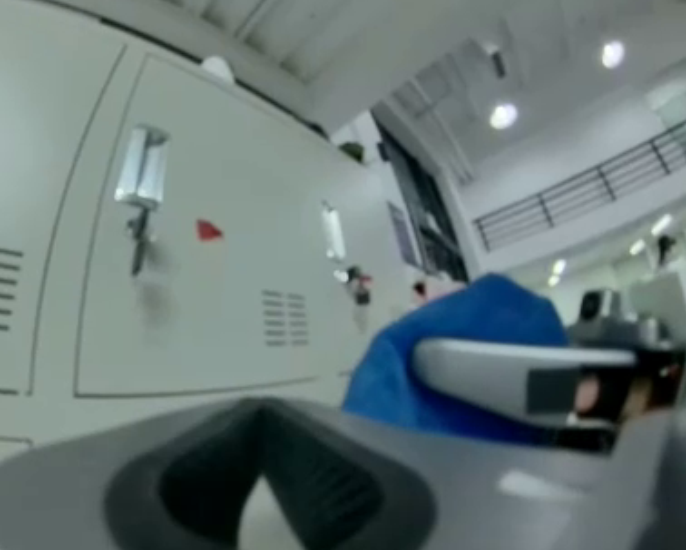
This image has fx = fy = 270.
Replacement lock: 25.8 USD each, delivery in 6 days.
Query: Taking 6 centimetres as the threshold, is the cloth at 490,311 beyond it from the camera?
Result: yes
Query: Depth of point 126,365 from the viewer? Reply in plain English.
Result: Maybe 15.8 centimetres.
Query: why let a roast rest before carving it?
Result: Resting helps the meat hold on to its juices when you cut it.
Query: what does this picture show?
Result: It's a tilted close-up view of light-coloured lockers and a blue cloth by a gripper, inside a bright building with a high ceiling.
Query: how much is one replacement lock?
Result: 25.8 USD
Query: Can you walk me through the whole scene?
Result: A row of pale metal lockers with silver handles, keys and vent slots fills the left side, and one door has a small red mark on it. A grey and white gripper is in the foreground, with a bunched blue cloth by it. Behind that is a bright indoor space with ceiling lights and a dark railing on an upper level.
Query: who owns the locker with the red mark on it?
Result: The photo doesn't show who owns it, so I can't tell.
